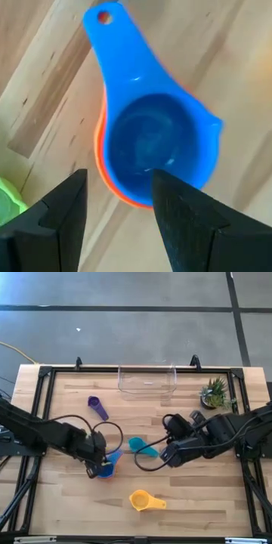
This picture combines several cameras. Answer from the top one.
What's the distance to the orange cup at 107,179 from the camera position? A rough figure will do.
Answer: Approx. 0.16 metres.
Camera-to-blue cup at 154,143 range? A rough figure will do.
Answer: Approx. 0.20 metres.
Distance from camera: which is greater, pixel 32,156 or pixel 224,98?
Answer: Pixel 224,98.
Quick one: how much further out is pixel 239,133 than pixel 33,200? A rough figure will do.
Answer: Approx. 0.05 metres.
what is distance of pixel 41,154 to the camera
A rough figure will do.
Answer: Approx. 0.20 metres.
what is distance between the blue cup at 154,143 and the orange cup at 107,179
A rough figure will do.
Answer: Approx. 0.06 metres.
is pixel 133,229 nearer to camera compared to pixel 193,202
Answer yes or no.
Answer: No.
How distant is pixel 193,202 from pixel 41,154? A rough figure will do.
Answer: Approx. 0.16 metres.
